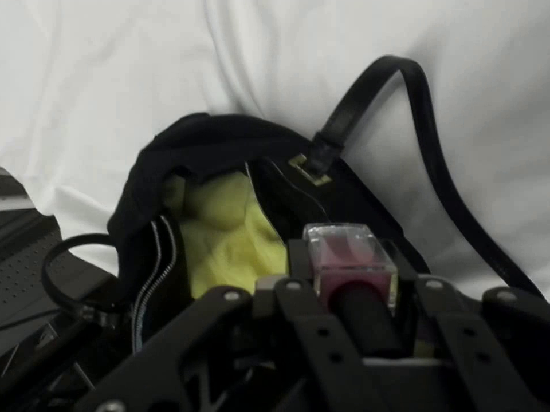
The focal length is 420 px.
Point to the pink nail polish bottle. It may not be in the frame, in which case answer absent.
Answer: (x=354, y=257)
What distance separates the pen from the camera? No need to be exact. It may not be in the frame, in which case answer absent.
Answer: absent
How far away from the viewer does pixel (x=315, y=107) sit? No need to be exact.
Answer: Somewhere near 356 mm.
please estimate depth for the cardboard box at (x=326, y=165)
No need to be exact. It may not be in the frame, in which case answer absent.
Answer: absent
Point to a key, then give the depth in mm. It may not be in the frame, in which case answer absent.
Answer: absent
